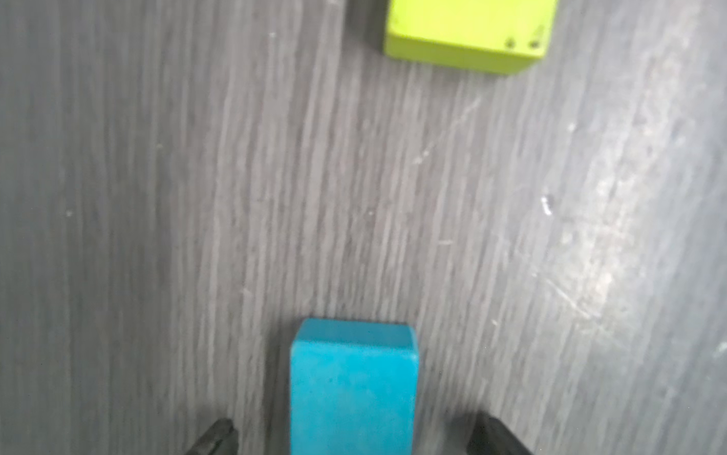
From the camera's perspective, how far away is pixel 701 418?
0.088 metres

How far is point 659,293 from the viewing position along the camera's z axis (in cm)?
8.3

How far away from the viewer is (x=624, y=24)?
0.075 metres

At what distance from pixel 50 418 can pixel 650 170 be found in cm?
16.7

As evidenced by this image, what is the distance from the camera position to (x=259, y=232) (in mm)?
83

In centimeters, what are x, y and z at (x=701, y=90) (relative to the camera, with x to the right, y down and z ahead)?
(7.1, -2.7, 7.7)

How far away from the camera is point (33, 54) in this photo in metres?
0.078

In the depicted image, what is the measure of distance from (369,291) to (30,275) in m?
0.090

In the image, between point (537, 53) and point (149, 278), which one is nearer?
point (537, 53)

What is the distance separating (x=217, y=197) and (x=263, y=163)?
1.4 centimetres

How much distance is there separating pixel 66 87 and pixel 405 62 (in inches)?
3.10

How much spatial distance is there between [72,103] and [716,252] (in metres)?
0.153

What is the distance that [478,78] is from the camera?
77mm

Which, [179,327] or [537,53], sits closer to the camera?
[537,53]

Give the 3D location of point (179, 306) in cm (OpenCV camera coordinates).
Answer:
(-4.8, 1.9, 8.7)

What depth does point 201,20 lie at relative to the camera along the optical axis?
0.251ft

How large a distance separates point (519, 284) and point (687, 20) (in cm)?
6.0

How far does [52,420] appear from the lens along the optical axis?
93 millimetres

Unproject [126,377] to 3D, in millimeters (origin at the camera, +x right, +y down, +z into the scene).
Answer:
(-66, 39, 90)

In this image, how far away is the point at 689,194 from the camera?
0.080 meters
